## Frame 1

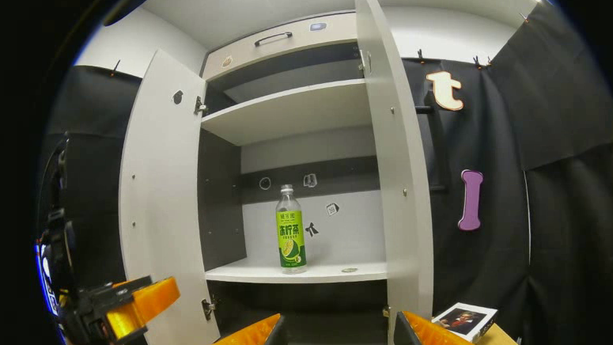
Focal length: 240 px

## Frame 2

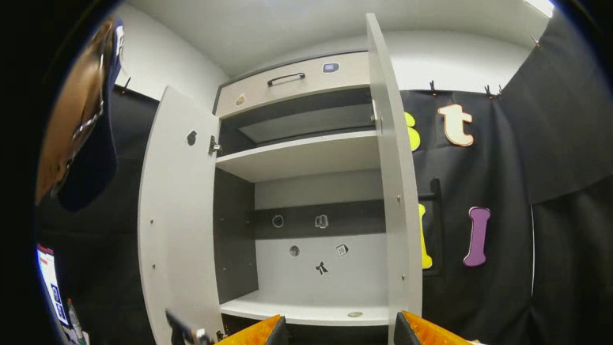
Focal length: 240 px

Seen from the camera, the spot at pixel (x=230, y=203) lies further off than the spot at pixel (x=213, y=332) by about 26 centimetres.
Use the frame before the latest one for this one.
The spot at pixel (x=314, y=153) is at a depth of 76 centimetres.
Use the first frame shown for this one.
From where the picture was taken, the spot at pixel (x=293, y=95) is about 52 centimetres away.
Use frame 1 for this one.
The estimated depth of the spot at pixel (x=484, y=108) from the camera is 88 centimetres.
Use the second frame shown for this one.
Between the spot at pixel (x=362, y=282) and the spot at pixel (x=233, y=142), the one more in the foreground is the spot at pixel (x=362, y=282).
